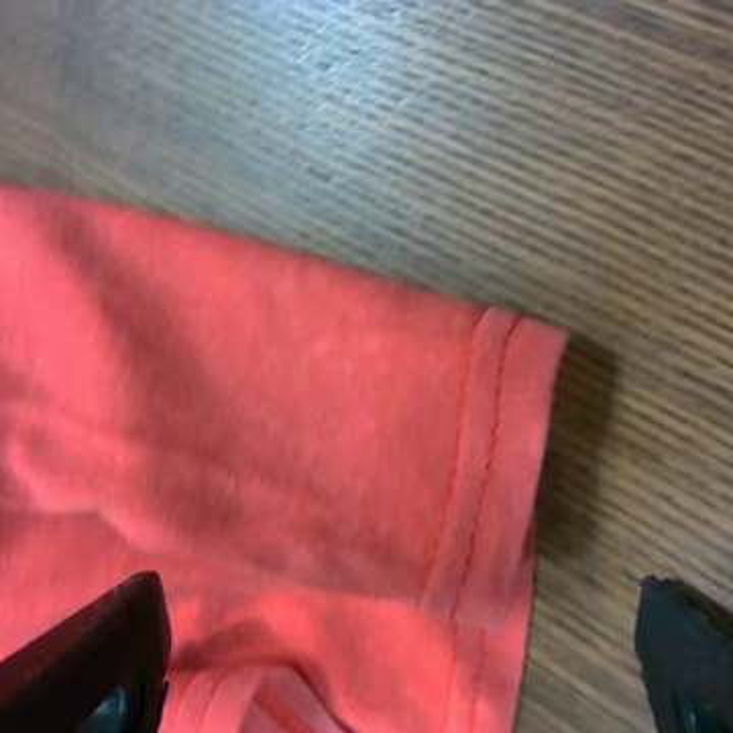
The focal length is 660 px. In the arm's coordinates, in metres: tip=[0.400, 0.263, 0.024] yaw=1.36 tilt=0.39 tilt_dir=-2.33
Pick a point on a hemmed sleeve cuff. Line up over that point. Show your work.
Hemmed sleeve cuff: pixel (487, 479)
Where the gripper would land: (467, 523)
Offset right in the picture ≈ 0.004 m
Offset up in the picture ≈ 0.009 m
Picture right, in the arm's axes = (cos(yaw), sin(yaw)) = (cos(1.36), sin(1.36)) = (0.209, 0.978)
Picture up, in the arm's axes = (-sin(yaw), cos(yaw)) = (-0.978, 0.209)
Move = offset right × picture right + offset up × picture up = 0.004 × (0.209, 0.978) + 0.009 × (-0.978, 0.209) = (-0.008, 0.006) m
Goal = tip + move = (0.400, 0.263) + (-0.008, 0.006) = (0.392, 0.269) m
Distance to move = √((-0.008)² + 0.006²) = 0.010 m
Lined up to begin with (within 0.02 m)? 0.010 < 0.02, so yes
